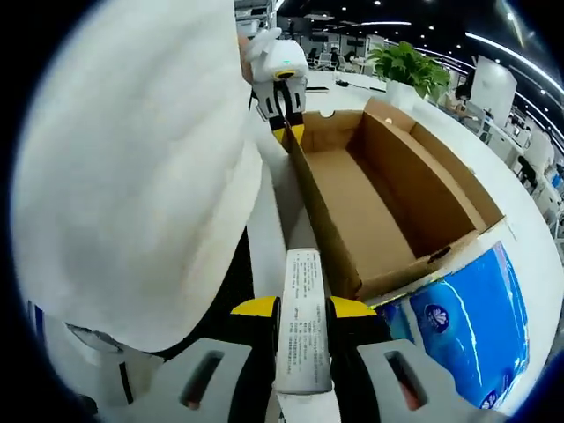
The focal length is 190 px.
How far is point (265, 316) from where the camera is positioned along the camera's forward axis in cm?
8.2

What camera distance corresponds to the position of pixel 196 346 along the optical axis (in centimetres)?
5.3

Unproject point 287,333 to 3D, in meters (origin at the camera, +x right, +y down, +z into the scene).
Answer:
(-0.004, 0.058, 0.078)

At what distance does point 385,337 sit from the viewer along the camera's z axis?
0.204ft

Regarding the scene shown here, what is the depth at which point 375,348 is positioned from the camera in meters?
0.054

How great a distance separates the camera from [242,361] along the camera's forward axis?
5.0 cm

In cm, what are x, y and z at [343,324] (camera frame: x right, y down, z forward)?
(2.2, 5.2, 7.5)

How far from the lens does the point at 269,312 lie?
0.086 m

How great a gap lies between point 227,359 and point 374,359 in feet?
0.177

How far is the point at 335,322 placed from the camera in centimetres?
7.8

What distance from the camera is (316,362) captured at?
0.201 ft

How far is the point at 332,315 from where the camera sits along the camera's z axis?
83mm

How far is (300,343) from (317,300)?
0.030m

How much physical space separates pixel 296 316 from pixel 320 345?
0.070ft

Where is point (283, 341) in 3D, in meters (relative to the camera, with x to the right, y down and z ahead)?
(-0.006, 0.060, 0.074)

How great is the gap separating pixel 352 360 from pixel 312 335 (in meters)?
0.028
